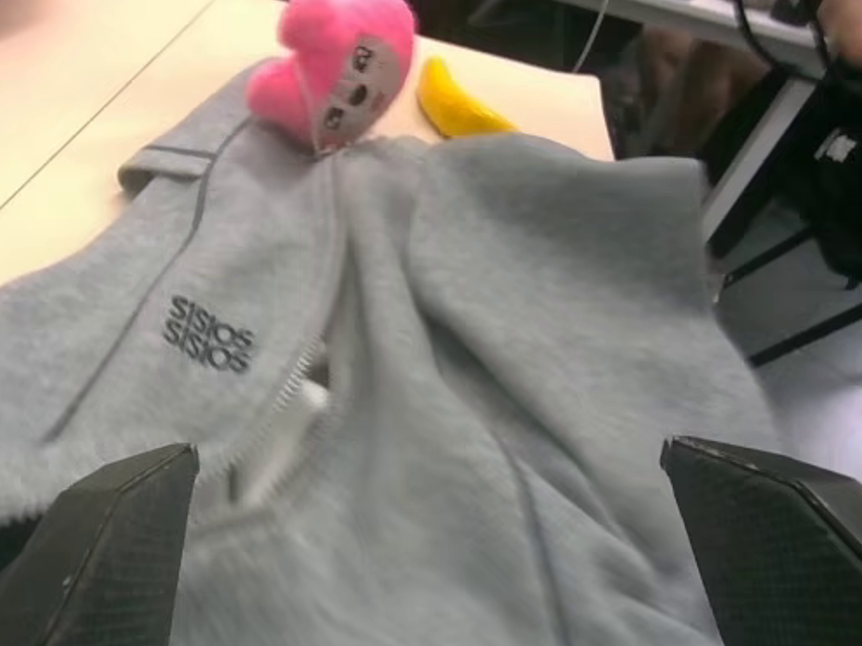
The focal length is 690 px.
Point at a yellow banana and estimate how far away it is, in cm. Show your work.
Position in the image: (456, 113)
Endpoints: (438, 130), (470, 96)
Span in the image = sqrt((470 - 438)^2 + (130 - 96)^2) = 47 px
Actual span ≈ 3.3 cm
Distance = focal length * actual span / span in the image = 690 * 3.3 / 47 = 48.4 cm
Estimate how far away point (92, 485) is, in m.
0.083
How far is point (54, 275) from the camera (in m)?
0.265
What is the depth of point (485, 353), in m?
0.279
